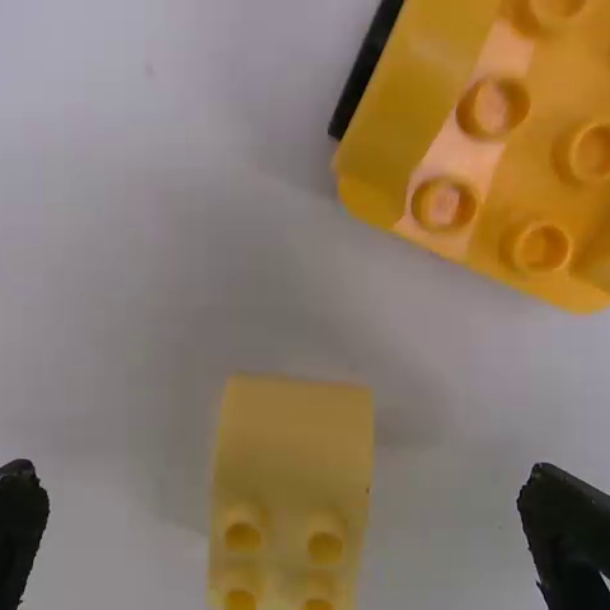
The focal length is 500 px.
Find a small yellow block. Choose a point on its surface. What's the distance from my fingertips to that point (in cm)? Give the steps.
Where the fingertips would meet: pixel (280, 489), depth ~ 9.5 cm
Small yellow block: pixel (296, 439), depth ~ 9.4 cm
Forward = object depth - fingertip depth = 9.4 - 9.5 = -0.1 cm
Right of the fingertips ~ 0.3 cm
Down from the fingertips ~ -1.0 cm
Straight-line distance = sqrt(forward**2 + right**2 + down**2) = sqrt((-0.1)**2 + 0.3**2 + (-1.0)**2) = 1.0 cm
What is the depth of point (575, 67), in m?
0.07
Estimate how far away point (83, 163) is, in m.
0.10
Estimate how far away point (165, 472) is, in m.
0.12
